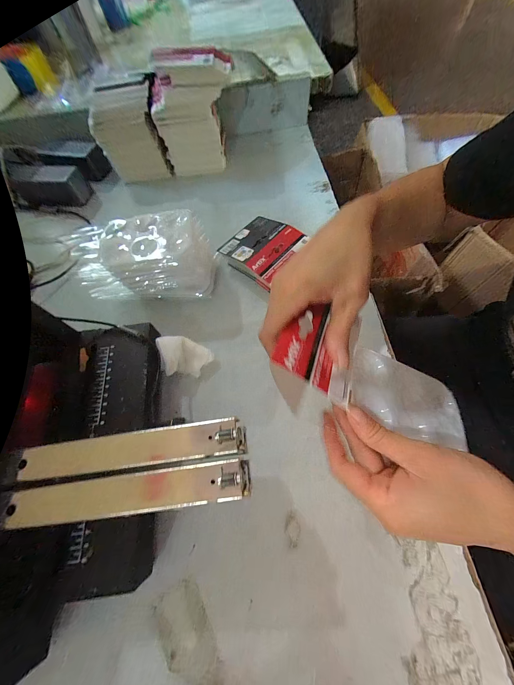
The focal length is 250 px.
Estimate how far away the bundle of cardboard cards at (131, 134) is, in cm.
48.3
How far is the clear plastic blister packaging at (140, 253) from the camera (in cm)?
35.8
